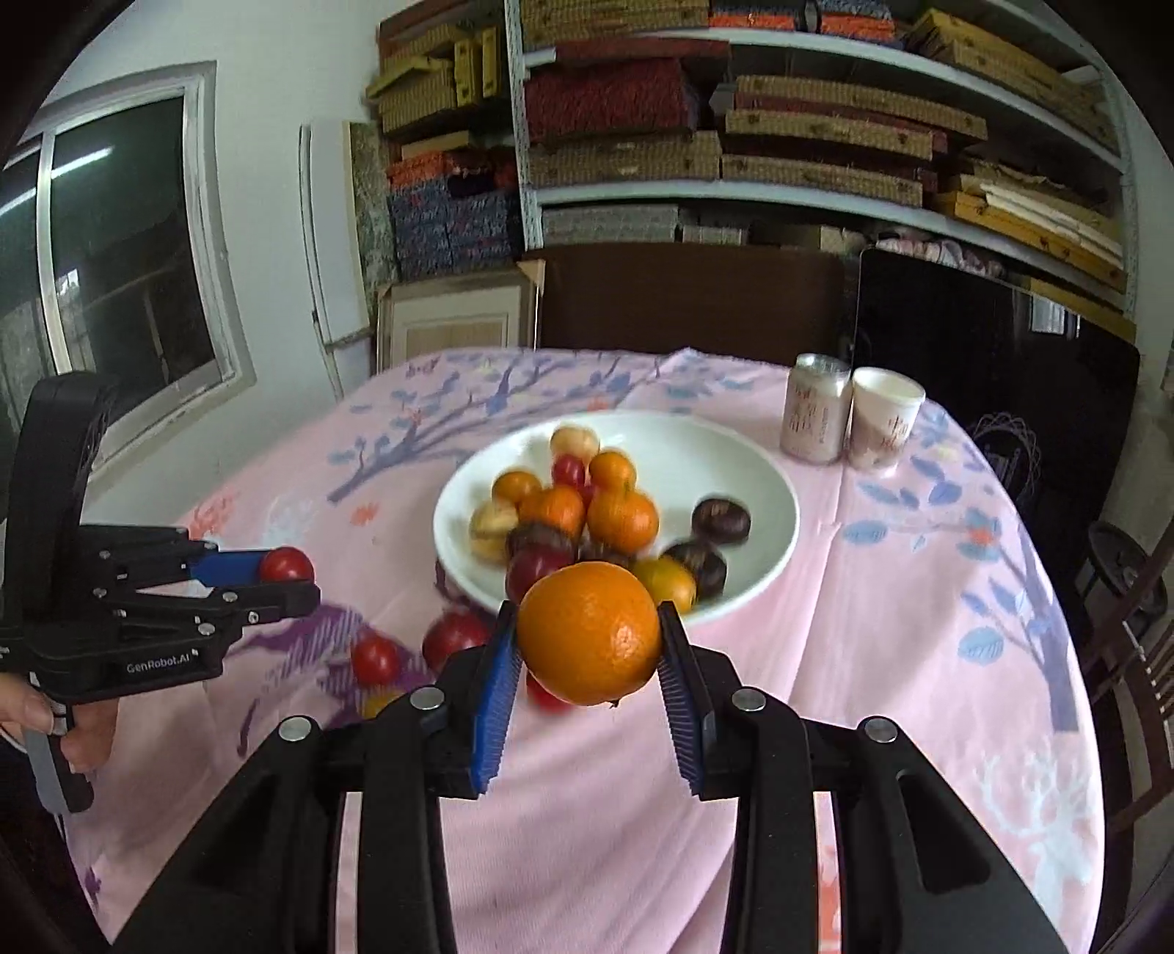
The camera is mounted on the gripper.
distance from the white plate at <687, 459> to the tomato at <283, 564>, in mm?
315
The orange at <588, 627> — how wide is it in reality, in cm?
3.5
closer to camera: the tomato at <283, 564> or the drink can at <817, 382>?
tomato
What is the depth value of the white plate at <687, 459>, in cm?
38.3
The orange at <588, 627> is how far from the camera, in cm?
10.1
